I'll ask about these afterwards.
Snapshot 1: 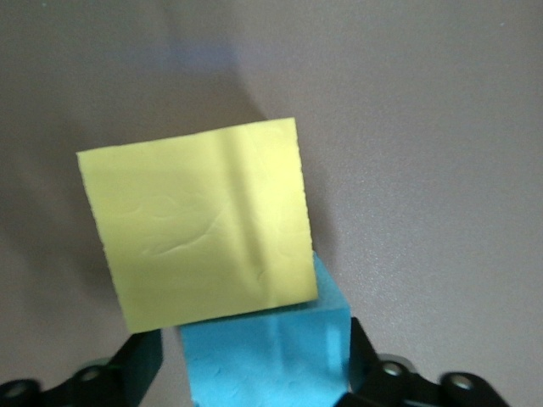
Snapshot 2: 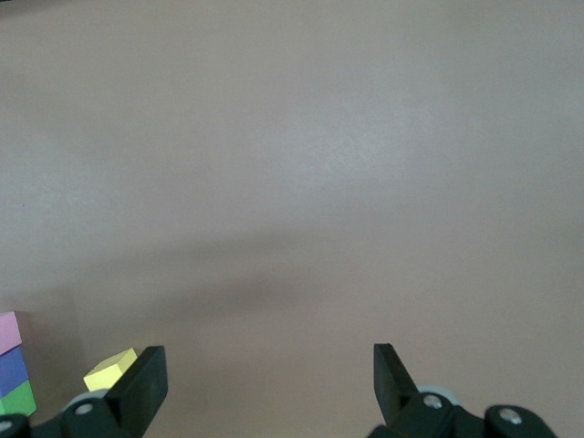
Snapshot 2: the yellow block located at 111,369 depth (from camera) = 57 centimetres
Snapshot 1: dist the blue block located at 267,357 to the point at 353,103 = 12 centimetres
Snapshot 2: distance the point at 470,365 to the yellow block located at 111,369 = 62 centimetres
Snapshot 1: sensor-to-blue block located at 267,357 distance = 12 centimetres
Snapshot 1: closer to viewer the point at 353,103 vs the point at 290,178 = the point at 290,178
